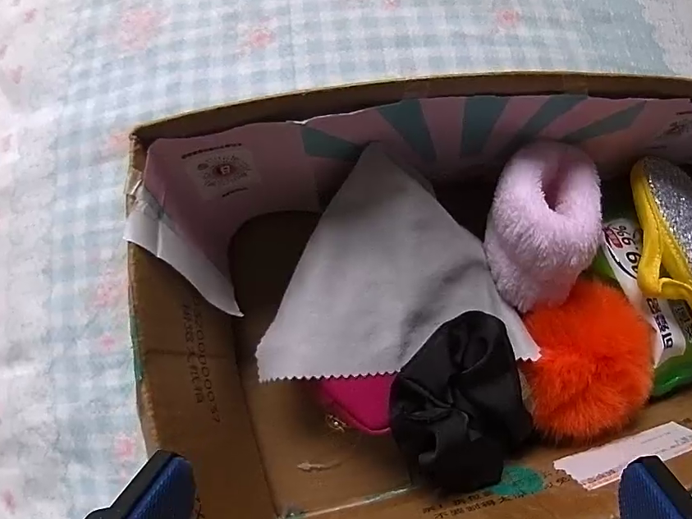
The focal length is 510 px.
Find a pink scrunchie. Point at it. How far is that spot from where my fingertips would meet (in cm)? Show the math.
Where the fingertips would meet: at (409, 444), depth ≈ 13.1 cm
Pink scrunchie: at (543, 224), depth ≈ 19.2 cm
Ahead = object depth - fingertip depth = 19.2 - 13.1 = 6.1 cm
Right of the fingertips ≈ 5.2 cm
Down from the fingertips ≈ -6.9 cm
Total distance = sqrt(ahead^2 + right^2 + down^2) = sqrt(6.1^2 + 5.2^2 + (-6.9)^2) = 10.6 cm
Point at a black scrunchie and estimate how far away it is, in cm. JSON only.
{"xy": [460, 417], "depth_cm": 19.2}
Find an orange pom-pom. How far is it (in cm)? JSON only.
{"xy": [588, 383], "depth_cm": 20.4}
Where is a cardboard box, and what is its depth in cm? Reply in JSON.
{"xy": [306, 506], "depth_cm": 24.0}
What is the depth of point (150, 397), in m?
0.15
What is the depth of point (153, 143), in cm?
16.8
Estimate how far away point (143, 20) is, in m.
0.28
